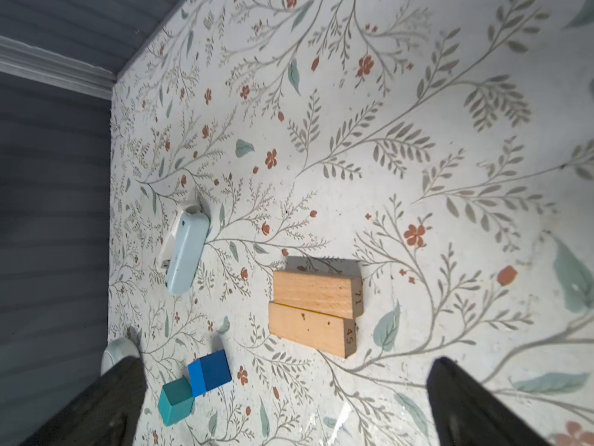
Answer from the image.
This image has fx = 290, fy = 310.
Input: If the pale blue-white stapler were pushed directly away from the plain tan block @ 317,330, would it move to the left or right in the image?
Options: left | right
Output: left
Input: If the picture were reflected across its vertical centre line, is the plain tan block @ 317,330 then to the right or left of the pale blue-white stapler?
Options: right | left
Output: left
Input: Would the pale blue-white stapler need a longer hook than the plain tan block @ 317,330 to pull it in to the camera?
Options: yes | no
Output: yes
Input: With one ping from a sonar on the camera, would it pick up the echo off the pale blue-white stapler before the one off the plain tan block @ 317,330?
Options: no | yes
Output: no
